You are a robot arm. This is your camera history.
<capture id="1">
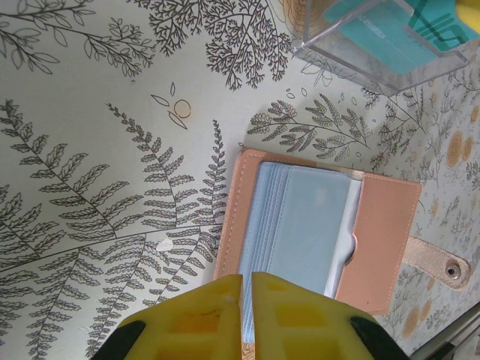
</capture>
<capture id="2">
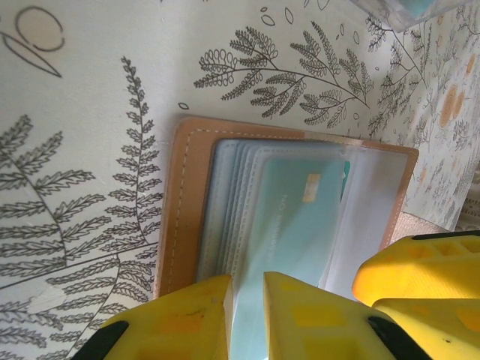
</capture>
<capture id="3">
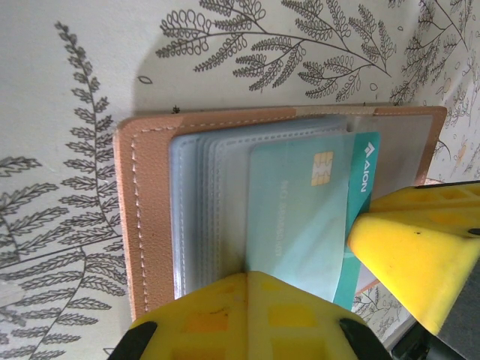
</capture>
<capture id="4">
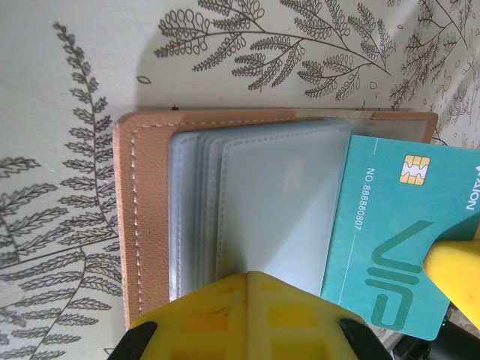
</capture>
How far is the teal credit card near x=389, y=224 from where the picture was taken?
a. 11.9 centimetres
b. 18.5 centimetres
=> a
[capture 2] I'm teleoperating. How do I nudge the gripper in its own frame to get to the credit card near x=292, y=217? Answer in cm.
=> 1.6 centimetres right; 1.4 centimetres up; 1.9 centimetres forward
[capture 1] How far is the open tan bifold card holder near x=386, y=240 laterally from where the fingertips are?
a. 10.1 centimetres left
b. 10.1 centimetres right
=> b
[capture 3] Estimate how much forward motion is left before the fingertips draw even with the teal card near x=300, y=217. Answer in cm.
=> 1.3 centimetres
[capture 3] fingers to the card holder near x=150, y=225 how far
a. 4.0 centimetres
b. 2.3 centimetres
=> a
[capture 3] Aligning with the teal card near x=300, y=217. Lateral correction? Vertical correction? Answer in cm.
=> 1.7 centimetres right; 1.8 centimetres up
